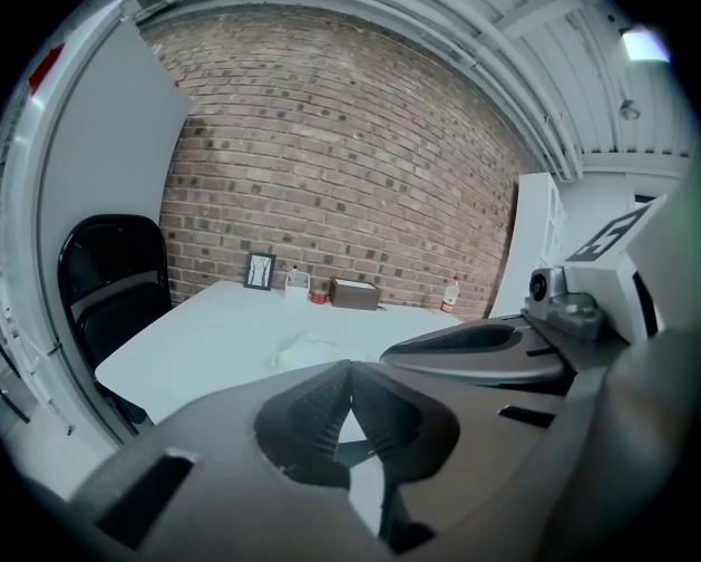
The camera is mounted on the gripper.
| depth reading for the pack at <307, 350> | 27.7 cm |
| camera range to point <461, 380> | 6.3 cm |
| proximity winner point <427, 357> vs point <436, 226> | point <427, 357> |
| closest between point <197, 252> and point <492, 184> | point <197, 252> |
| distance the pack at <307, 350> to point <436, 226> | 88.6 cm |
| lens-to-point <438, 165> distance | 74.9 cm |
